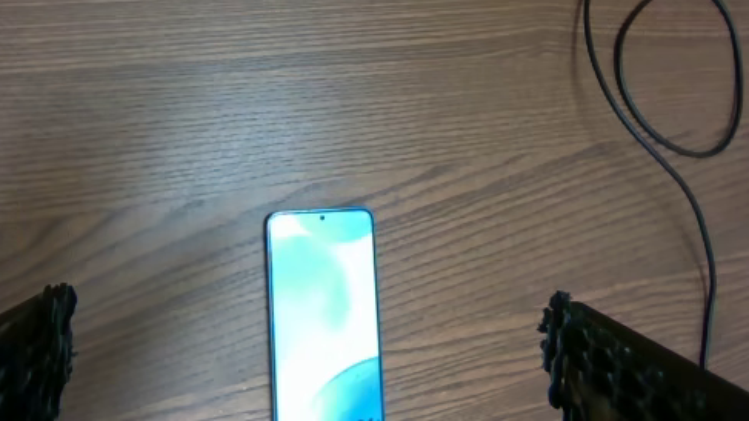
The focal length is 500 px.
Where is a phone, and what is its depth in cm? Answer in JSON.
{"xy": [323, 315], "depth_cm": 33.0}
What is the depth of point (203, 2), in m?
0.339
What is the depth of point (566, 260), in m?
0.402
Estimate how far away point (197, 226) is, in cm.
32.1
